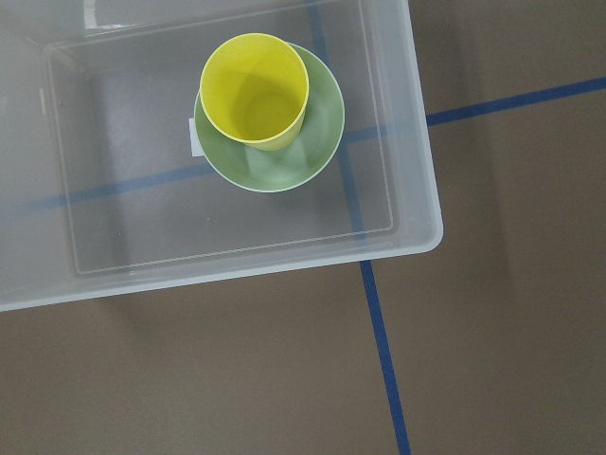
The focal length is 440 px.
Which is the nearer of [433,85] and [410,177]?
[410,177]

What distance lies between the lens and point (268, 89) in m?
0.383

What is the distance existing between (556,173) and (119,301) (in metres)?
0.404

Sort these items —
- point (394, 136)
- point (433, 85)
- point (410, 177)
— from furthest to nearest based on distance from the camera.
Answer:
point (433, 85) > point (394, 136) > point (410, 177)

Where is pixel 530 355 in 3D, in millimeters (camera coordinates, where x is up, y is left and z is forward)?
(-110, -198, 383)

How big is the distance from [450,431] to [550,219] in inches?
8.08

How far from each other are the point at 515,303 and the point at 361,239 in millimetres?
145

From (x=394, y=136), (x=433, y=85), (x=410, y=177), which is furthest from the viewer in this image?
(x=433, y=85)

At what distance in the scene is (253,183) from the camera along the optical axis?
374mm

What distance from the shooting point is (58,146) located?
0.402 meters

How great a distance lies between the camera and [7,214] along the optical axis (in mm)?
341

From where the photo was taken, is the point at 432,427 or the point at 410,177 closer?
the point at 410,177

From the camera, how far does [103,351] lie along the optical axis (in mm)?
401

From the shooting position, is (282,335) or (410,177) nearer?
(410,177)

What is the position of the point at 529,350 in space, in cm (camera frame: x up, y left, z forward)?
(-10.5, -19.7, 38.3)

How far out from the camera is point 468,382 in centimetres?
38.6

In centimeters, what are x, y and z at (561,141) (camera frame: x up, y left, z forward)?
(7.7, -22.5, 38.3)

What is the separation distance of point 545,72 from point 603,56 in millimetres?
52

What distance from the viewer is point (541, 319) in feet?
1.256

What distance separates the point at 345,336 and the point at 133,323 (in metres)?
0.192

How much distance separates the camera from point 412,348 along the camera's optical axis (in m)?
0.388

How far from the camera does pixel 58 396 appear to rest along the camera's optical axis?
0.402m

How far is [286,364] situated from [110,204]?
0.706 ft
